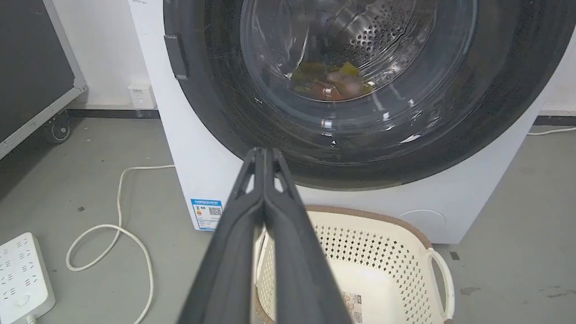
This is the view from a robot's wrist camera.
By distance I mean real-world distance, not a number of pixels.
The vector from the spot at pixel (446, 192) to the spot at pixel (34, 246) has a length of 94.9 centimetres.
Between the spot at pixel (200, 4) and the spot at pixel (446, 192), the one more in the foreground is the spot at pixel (200, 4).
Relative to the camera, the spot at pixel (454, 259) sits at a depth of 67.2 centimetres.
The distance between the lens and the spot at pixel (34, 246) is 64.4 centimetres.
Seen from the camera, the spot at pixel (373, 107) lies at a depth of 47.2 centimetres.
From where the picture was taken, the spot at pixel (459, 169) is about 51.4 centimetres away.
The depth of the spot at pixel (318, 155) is 47.0 centimetres.
